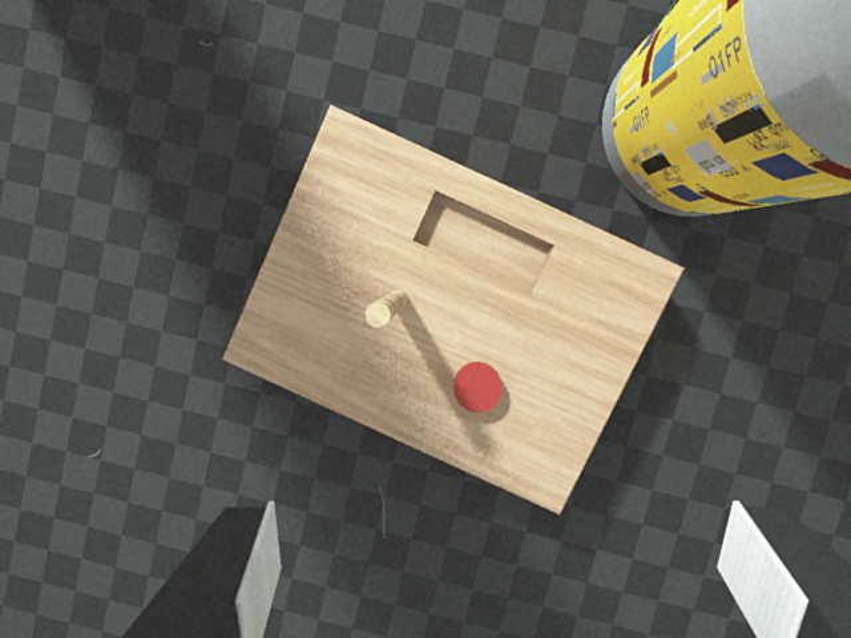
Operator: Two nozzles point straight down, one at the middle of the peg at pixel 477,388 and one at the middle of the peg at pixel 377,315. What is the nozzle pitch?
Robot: 3.6 centimeters
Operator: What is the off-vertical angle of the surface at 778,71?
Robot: 0°
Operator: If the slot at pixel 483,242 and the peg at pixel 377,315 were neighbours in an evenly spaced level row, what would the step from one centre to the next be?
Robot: 3.1 centimeters
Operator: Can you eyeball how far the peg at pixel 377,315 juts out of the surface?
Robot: 5.5 centimeters
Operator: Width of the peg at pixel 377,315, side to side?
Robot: 0.6 centimeters
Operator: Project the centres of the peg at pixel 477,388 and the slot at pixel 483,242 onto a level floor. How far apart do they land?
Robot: 4.4 centimeters
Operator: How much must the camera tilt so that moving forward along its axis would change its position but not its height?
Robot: 84°
